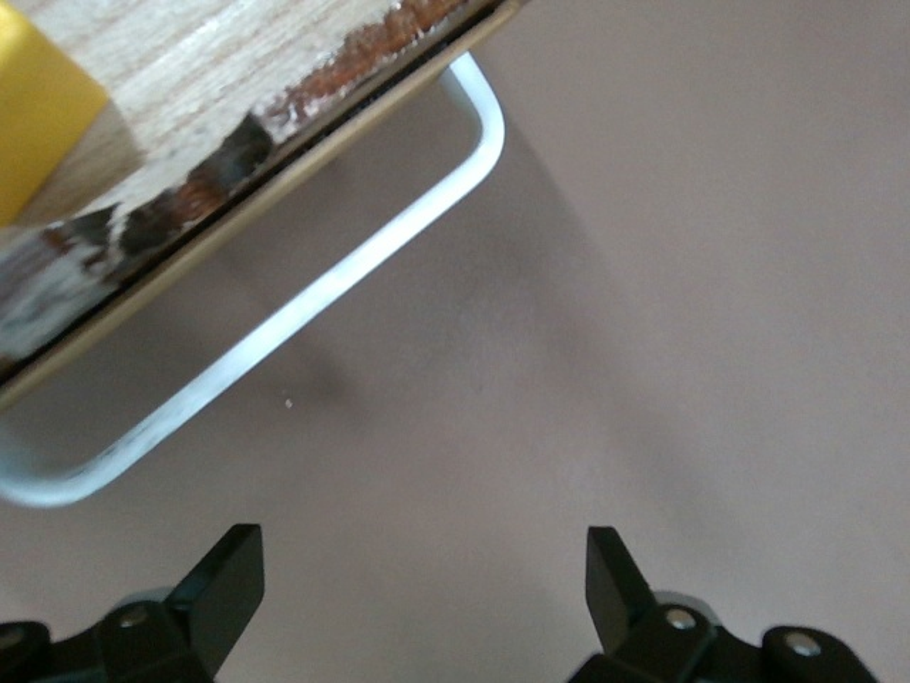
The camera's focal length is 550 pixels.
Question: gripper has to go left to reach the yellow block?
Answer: yes

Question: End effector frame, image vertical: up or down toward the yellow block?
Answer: Go up.

